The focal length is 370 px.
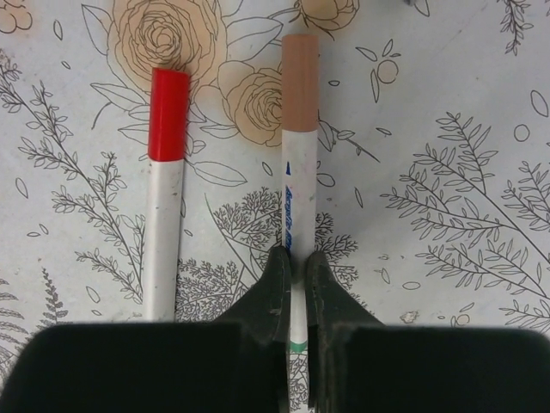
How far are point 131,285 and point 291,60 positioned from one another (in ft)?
0.37

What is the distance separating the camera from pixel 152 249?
14.7 cm

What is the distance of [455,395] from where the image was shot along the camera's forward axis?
0.03m

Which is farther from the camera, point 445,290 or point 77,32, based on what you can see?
point 445,290

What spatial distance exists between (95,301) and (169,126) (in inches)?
3.50

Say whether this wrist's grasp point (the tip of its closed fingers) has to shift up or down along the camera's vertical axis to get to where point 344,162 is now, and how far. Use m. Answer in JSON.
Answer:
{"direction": "up", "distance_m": 0.037}

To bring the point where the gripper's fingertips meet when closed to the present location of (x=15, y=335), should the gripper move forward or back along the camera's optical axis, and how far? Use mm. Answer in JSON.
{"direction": "forward", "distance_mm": 28}

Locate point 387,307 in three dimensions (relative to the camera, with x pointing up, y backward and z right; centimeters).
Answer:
(-4.4, -15.8, 4.9)

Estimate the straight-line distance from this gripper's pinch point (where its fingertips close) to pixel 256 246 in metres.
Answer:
0.02

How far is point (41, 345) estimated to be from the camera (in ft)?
0.12

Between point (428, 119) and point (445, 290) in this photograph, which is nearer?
point (428, 119)

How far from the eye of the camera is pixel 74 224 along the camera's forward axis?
0.16 meters

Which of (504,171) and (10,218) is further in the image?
(10,218)

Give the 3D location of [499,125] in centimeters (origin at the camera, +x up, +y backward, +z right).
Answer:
(3.0, -12.9, 8.2)

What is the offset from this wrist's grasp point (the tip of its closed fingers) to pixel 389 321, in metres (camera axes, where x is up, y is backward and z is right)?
(-0.031, -0.011, 0.040)

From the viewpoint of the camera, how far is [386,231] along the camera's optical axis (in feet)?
0.48

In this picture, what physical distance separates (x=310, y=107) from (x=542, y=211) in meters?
0.10

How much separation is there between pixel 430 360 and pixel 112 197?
143 millimetres

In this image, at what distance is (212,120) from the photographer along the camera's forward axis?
5.40 inches

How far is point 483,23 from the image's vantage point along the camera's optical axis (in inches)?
4.69

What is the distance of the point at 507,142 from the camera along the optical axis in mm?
131

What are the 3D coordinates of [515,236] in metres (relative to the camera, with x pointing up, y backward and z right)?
(-0.012, -0.143, 0.097)

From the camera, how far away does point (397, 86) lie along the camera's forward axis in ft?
0.42

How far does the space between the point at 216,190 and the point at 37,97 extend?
71 millimetres

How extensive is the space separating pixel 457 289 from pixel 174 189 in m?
0.12
